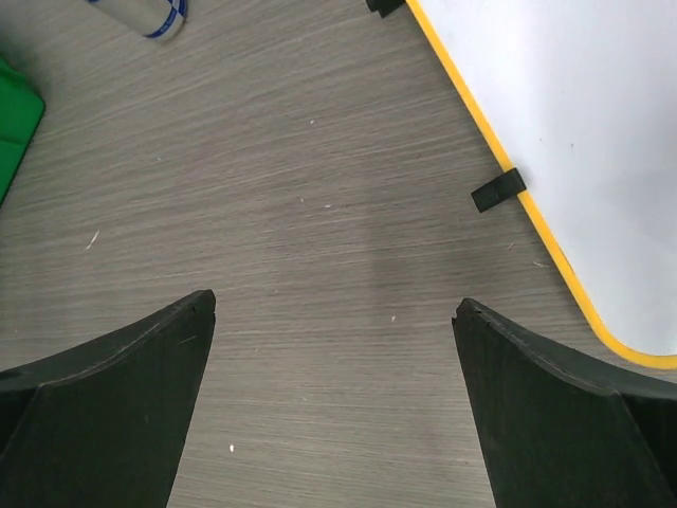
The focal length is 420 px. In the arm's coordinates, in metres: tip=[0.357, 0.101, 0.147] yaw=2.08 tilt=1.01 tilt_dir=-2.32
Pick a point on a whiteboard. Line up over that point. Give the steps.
Whiteboard: at (567, 82)
Going straight down, the gripper lands at: (423, 293)
Gap right in the image ≈ 0.082 m
Gap up in the image ≈ 0.106 m
Image right, in the arm's axes = (cos(yaw), sin(yaw)) = (cos(2.08), sin(2.08)) = (-0.487, 0.873)
Image up, in the arm's axes = (-sin(yaw), cos(yaw)) = (-0.873, -0.487)
Move = gap right × image right + gap up × image up = 0.082 × (-0.487, 0.873) + 0.106 × (-0.873, -0.487) = (-0.132, 0.020) m
New position = tip + move = (0.357, 0.101) + (-0.132, 0.020) = (0.225, 0.121) m
Distance to move = √((-0.132)² + 0.020²) = 0.134 m
Lined up already (within 0.02 m)? 0.134 ≥ 0.02, so no
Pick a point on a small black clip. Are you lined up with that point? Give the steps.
Small black clip: at (506, 185)
Going straight down, the gripper lands at: (423, 293)
Gap right in the image ≈ 0.053 m
Gap up in the image ≈ 0.058 m
Image right, in the arm's axes = (cos(yaw), sin(yaw)) = (cos(2.08), sin(2.08)) = (-0.487, 0.873)
Image up, in the arm's axes = (-sin(yaw), cos(yaw)) = (-0.873, -0.487)
Move = gap right × image right + gap up × image up = 0.053 × (-0.487, 0.873) + 0.058 × (-0.873, -0.487) = (-0.076, 0.018) m
New position = tip + move = (0.357, 0.101) + (-0.076, 0.018) = (0.281, 0.119) m
Distance to move = √((-0.076)² + 0.018²) = 0.078 m
Lined up (within 0.02 m)? 0.078 ≥ 0.02, so no
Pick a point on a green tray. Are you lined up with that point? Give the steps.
Green tray: at (22, 106)
Going straight down, the gripper lands at: (423, 293)
Gap right in the image ≈ -0.398 m
Gap up in the image ≈ 0.180 m
Image right, in the arm's axes = (cos(yaw), sin(yaw)) = (cos(2.08), sin(2.08)) = (-0.487, 0.873)
Image up, in the arm's axes = (-sin(yaw), cos(yaw)) = (-0.873, -0.487)
Move = gap right × image right + gap up × image up = -0.398 × (-0.487, 0.873) + 0.180 × (-0.873, -0.487) = (0.037, -0.435) m
New position = tip + move = (0.357, 0.101) + (0.037, -0.435) = (0.394, -0.334) m
Distance to move = √(0.037² + (-0.435)²) = 0.437 m
Lined up (within 0.02 m)? 0.437 ≥ 0.02, so no
